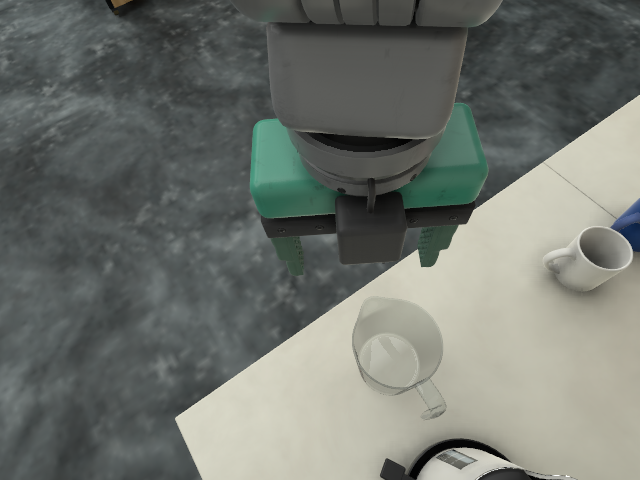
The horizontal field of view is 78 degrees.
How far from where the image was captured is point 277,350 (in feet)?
2.220

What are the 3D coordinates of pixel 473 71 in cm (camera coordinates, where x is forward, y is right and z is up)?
(216.0, 83.9, 92.1)

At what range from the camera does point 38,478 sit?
4.522ft

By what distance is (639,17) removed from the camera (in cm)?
226.4

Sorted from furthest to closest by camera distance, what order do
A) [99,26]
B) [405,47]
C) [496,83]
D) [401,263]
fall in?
[99,26] > [496,83] > [401,263] > [405,47]

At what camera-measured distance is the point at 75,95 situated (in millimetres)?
2319

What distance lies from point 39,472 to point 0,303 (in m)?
0.747

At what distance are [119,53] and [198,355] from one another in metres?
2.026

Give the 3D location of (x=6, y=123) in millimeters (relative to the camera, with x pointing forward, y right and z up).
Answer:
(2250, -1786, 664)

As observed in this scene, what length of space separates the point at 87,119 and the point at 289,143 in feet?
8.133

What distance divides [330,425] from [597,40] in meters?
2.610

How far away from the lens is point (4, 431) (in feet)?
4.793

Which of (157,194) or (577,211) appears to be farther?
(157,194)

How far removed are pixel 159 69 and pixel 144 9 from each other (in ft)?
2.177

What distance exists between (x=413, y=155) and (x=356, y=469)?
0.572 metres

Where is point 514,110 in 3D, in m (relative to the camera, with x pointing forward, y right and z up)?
(2.006, 0.988, 0.658)

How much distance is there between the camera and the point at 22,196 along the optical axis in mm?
1986

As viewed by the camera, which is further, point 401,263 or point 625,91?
point 625,91

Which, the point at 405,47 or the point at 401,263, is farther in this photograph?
the point at 401,263

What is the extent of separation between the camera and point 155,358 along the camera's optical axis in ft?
5.074

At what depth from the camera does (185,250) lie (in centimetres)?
176.6

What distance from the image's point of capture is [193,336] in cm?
157.7

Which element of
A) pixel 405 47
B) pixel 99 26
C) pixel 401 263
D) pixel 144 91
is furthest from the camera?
pixel 99 26
